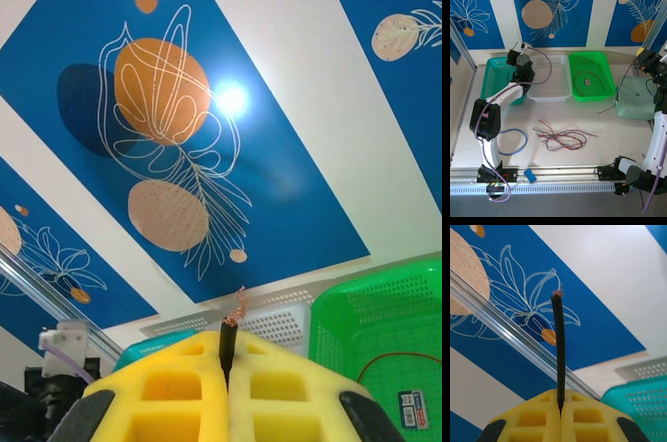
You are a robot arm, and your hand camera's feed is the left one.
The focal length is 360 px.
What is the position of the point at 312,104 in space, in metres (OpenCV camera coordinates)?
(0.125, -0.159, 0.493)

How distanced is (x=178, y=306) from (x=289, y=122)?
0.54 meters

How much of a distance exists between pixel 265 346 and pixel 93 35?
56.6 cm

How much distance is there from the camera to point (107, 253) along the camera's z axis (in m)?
0.83

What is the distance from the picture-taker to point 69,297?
99.3 cm

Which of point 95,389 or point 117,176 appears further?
point 117,176

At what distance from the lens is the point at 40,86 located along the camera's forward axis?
0.60m

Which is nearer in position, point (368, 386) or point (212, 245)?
point (368, 386)

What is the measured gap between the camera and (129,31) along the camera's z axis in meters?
0.50

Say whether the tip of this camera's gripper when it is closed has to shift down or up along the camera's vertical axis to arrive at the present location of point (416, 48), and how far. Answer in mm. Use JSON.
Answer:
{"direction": "up", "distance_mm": 236}

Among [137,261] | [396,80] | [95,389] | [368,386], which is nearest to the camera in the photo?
[95,389]

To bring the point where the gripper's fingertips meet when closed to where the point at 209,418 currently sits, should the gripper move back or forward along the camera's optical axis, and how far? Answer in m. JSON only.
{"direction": "back", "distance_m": 0.037}

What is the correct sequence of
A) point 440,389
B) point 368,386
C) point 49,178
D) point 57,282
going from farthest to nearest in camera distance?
point 57,282 → point 49,178 → point 368,386 → point 440,389

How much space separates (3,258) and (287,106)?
0.81m

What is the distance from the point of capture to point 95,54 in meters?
0.54

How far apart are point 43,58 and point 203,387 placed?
2.103 feet

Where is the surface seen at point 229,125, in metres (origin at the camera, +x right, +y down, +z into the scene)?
(0.012, -0.144, 0.548)

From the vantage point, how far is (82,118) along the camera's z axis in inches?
24.29

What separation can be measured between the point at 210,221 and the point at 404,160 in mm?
338

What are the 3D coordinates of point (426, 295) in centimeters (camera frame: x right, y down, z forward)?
(34.0, 12.2, 59.2)

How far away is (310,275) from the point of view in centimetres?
69.2

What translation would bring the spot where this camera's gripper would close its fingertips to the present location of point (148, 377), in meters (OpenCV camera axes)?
(-0.016, -0.003, -0.024)

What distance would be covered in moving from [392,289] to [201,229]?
0.35 m

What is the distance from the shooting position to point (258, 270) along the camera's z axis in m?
0.72

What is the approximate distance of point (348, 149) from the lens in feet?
1.70

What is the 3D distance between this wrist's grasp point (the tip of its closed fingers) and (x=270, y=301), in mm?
699

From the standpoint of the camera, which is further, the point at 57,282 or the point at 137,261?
the point at 57,282
